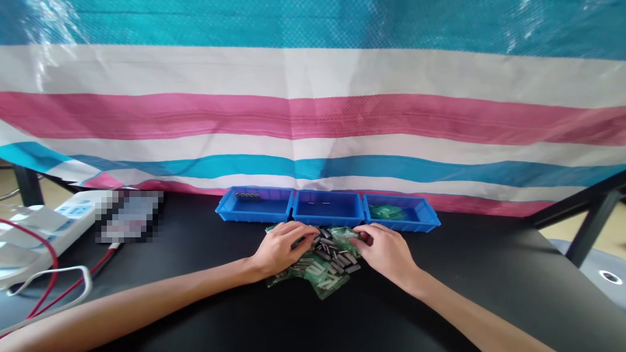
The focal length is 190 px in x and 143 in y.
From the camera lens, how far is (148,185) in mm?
461

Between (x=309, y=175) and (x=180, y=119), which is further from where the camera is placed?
(x=309, y=175)

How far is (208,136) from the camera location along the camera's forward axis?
11.85 inches

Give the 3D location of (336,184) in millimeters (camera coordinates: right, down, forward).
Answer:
(52, 27, 430)

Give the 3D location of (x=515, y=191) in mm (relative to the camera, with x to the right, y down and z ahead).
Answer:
(441, 45, 408)

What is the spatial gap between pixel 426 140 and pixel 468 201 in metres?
0.28

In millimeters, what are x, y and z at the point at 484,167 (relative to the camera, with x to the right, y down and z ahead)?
(322, -21, 358)

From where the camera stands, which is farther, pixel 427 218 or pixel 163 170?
pixel 427 218

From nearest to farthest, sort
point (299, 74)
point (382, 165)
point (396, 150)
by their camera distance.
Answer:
point (299, 74), point (396, 150), point (382, 165)

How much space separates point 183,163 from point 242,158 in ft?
0.34

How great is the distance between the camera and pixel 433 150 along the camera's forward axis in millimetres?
331

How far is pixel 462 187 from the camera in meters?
0.42

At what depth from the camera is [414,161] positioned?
361 millimetres

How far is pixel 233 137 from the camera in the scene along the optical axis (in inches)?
11.83

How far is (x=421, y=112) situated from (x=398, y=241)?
0.25m

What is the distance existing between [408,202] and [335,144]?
0.912 ft

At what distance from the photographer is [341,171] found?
392mm

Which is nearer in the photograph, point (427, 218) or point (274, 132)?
point (274, 132)

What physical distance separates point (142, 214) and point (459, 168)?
69.2cm

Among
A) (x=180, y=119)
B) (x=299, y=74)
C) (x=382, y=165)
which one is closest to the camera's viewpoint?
(x=299, y=74)

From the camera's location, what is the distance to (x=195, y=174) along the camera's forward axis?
37.3 cm

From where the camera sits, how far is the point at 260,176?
1.366 feet

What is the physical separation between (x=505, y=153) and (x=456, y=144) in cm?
9.0
